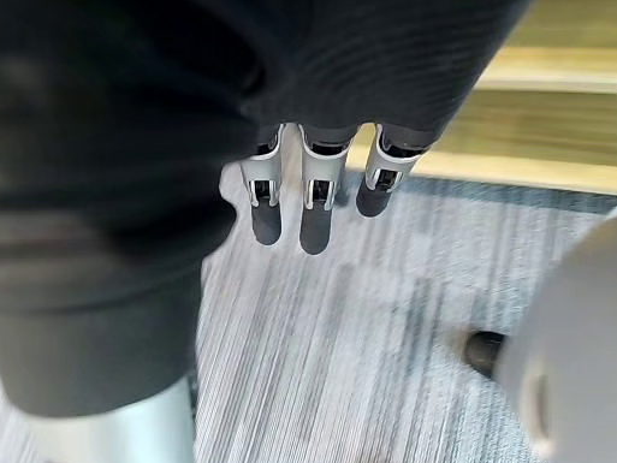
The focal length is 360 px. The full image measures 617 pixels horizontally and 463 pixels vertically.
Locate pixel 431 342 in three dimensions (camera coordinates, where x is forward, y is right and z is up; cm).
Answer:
(55.5, 18.6, -16.9)

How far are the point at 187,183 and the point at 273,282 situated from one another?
60.4cm

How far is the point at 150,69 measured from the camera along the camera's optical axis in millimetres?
42

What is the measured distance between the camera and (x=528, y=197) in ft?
1.90

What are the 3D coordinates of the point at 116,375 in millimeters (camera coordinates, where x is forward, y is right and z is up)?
(49, -27, -21)

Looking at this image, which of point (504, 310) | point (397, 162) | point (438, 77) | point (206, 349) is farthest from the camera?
point (206, 349)

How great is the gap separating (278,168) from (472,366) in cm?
51.8

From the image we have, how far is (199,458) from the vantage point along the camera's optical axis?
1.936ft

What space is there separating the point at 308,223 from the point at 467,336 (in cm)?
47.4

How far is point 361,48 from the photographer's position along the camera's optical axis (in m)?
0.06

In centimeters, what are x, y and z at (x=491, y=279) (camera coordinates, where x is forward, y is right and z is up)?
(55.9, 27.4, -7.3)

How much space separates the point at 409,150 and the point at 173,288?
0.298 feet

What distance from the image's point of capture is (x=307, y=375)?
0.58 m

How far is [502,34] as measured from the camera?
5.8 cm

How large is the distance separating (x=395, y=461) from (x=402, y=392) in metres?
0.10

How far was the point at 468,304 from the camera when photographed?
0.56m

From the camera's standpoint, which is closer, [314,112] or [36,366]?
[36,366]

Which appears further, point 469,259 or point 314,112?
point 469,259

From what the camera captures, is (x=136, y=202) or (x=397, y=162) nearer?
(x=136, y=202)

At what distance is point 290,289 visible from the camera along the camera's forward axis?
2.080ft

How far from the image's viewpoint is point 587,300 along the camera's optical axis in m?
0.17

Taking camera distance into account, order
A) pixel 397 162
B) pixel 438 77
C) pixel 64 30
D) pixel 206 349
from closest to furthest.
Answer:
pixel 64 30, pixel 438 77, pixel 397 162, pixel 206 349
